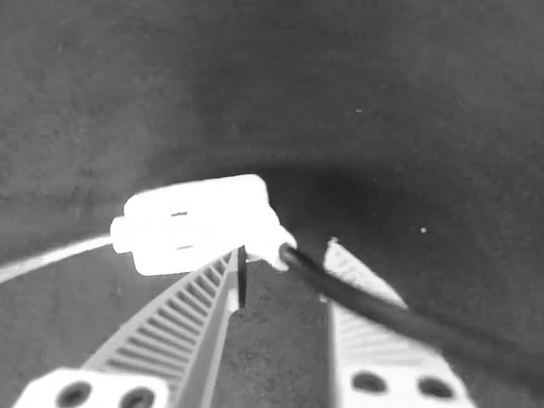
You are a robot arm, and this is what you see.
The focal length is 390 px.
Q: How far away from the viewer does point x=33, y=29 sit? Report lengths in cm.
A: 15.2
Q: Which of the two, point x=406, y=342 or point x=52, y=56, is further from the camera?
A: point x=52, y=56
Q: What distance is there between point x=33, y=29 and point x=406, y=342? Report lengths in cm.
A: 17.0
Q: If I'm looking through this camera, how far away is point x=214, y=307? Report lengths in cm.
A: 10.0
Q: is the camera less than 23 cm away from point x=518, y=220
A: yes
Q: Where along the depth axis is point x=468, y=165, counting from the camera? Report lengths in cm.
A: 14.7
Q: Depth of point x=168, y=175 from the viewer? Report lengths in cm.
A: 15.8
